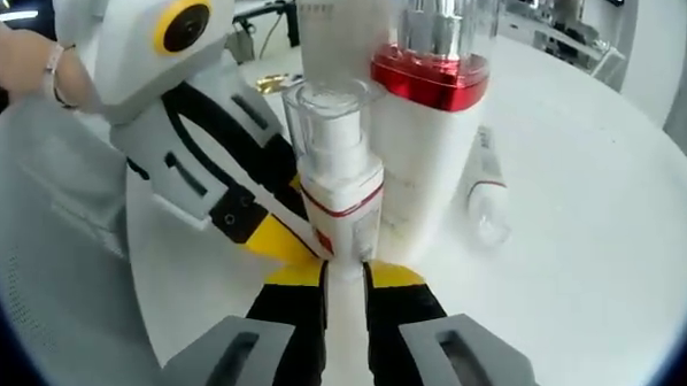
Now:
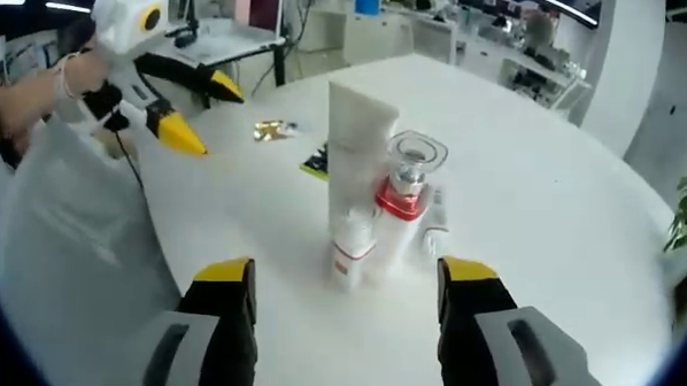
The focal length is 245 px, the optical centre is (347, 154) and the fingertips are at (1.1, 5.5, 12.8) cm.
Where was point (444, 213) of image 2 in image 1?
[495, 160]
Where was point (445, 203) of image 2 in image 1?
[494, 148]
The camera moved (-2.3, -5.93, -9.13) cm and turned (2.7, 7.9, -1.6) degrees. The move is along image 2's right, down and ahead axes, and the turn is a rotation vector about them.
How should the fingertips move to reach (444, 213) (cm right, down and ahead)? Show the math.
Match in image 1: (495, 160)
Lens distortion: too large to triangulate
Estimated depth ≈ 28.7 cm
Right of the camera ≈ 12.3 cm
Down from the camera ≈ 7.5 cm
Offset = (right, down, depth) - fingertips = (12.3, 7.5, 28.7) - (1.1, 5.5, 12.8) = (11.2, 2.0, 15.9) cm
Would the fingertips close on that exact spot? no
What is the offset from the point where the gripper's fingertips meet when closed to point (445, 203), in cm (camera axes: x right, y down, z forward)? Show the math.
Match in image 1: (494, 148)
Lens distortion: too large to triangulate
Estimated depth ≈ 30.1 cm
Right of the camera ≈ 12.9 cm
Down from the camera ≈ 6.6 cm
Offset = (right, down, depth) - fingertips = (12.9, 6.6, 30.1) - (1.1, 5.5, 12.8) = (11.8, 1.1, 17.3) cm
Would the fingertips close on that exact spot? no
